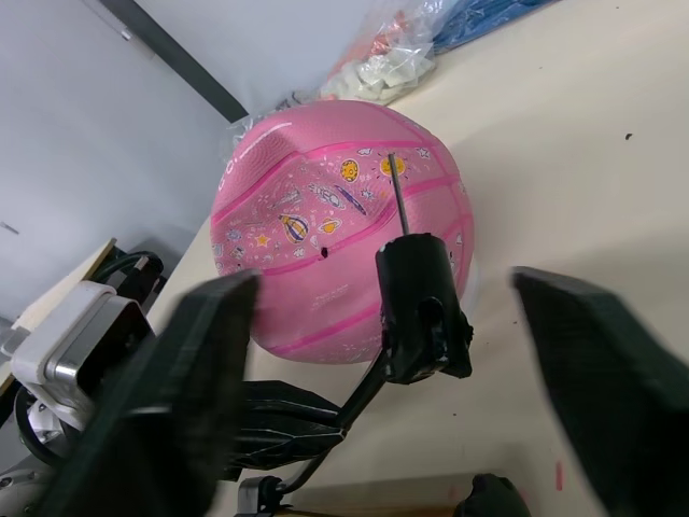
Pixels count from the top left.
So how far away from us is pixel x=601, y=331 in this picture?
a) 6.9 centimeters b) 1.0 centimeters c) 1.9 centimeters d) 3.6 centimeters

a

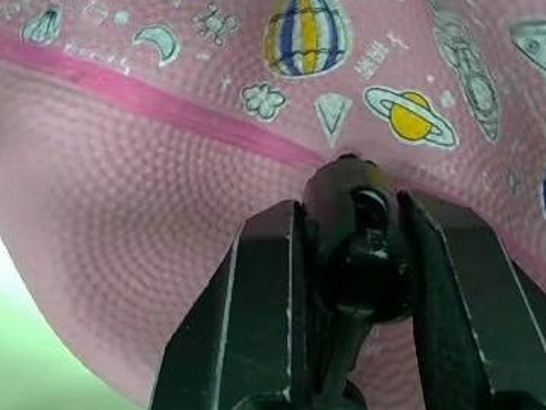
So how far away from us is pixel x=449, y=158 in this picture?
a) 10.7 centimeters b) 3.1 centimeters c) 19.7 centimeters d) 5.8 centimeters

a

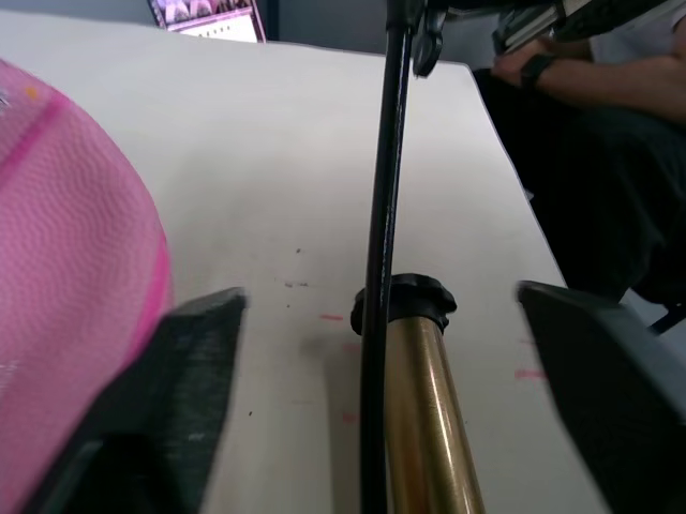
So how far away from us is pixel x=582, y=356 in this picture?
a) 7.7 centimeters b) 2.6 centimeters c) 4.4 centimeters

a

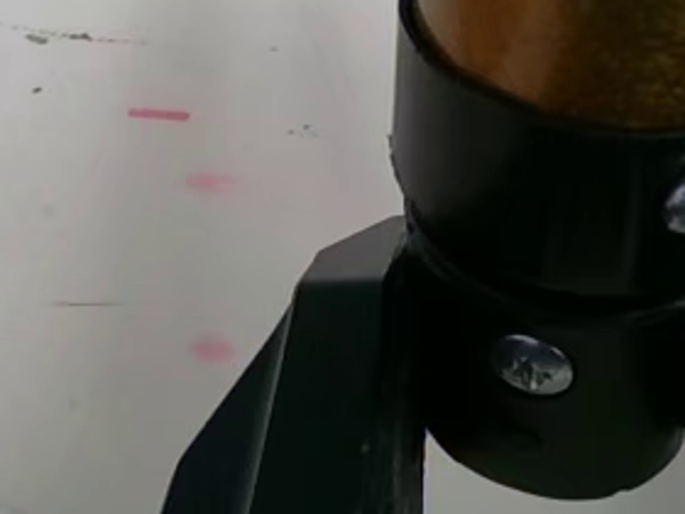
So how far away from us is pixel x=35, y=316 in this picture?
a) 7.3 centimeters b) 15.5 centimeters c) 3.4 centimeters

b

